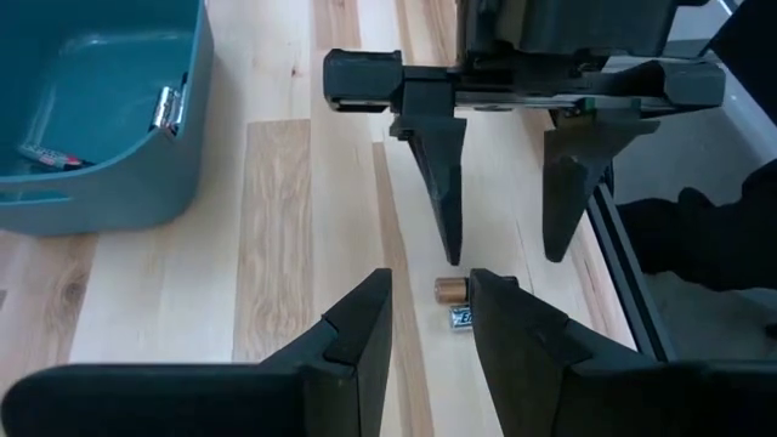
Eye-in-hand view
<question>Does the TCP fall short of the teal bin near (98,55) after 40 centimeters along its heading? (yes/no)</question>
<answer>no</answer>
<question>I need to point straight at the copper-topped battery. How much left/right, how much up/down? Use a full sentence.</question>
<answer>In the wrist camera view, aligning the jaws with the copper-topped battery takes a move of 2.5 centimeters right and 6.4 centimeters down.</answer>
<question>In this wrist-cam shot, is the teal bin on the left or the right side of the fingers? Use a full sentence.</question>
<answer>The teal bin lies to the gripper's left.</answer>
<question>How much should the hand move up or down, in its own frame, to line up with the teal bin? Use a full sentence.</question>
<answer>Looking through the wrist camera, the vertical separation between the gripper's forward line and the teal bin is 7.5 centimeters up.</answer>
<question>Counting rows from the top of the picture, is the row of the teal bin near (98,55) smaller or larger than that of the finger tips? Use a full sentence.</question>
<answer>The row number is smaller for the teal bin near (98,55).</answer>
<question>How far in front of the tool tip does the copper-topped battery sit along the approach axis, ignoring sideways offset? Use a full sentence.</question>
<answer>Depth-wise, along the approach, the copper-topped battery lies in front of the fingers by 10.7 centimeters.</answer>
